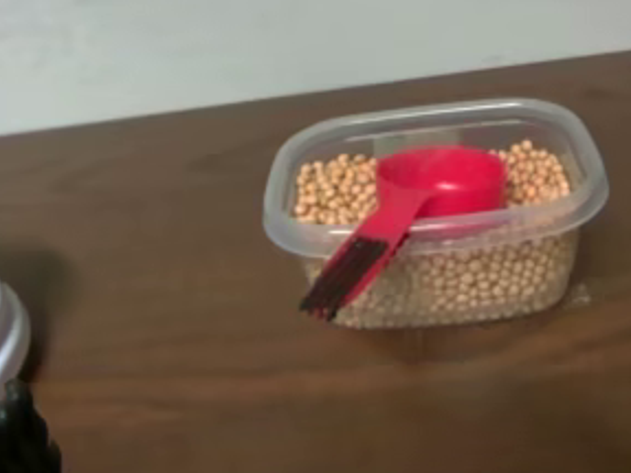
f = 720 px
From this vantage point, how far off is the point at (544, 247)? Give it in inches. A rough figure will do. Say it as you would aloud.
twelve inches
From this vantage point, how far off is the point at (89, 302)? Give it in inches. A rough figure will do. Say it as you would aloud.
seventeen inches
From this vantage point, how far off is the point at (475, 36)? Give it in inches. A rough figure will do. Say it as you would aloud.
twenty-three inches
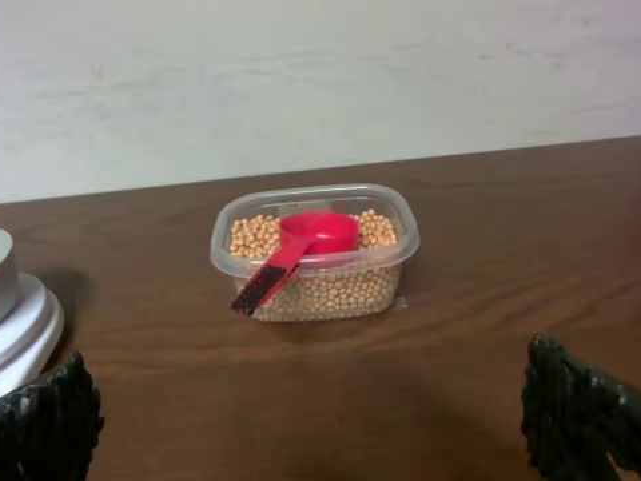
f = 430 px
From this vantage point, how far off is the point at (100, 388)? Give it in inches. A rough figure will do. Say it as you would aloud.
twelve inches
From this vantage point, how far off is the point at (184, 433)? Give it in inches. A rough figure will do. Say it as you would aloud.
eleven inches
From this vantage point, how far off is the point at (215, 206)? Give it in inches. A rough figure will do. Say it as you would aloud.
twenty-one inches
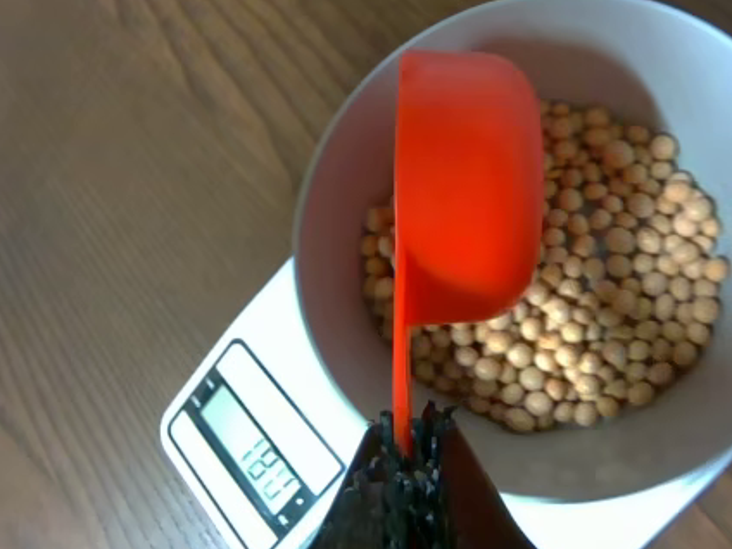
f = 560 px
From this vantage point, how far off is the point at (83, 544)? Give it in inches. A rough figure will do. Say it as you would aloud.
ten inches
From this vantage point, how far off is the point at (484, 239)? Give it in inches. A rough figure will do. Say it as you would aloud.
four inches
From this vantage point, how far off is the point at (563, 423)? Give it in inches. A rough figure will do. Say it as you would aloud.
six inches
